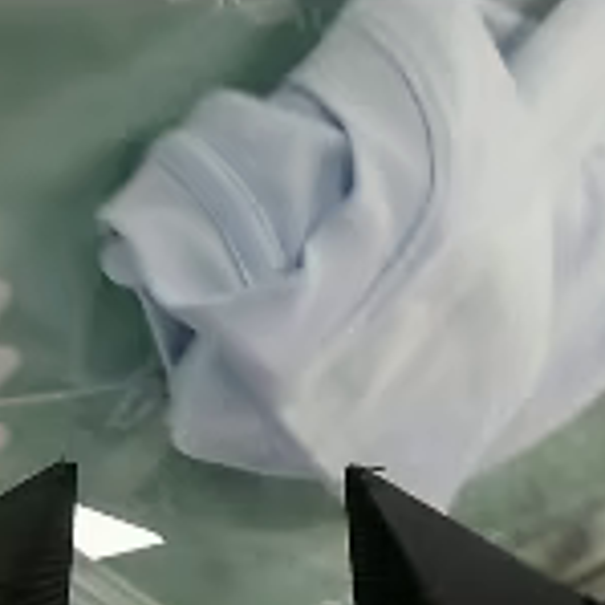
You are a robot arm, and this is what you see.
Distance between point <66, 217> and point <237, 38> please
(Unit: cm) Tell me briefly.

About 7 cm apart.

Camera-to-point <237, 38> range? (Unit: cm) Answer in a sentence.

The camera is 27 cm from point <237, 38>.

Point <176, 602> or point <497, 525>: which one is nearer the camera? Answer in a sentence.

It looks like point <176, 602> is nearer.

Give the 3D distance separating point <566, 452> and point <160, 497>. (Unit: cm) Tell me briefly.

Close to 28 cm.

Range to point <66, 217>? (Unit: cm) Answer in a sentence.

Point <66, 217> sits about 24 cm away.

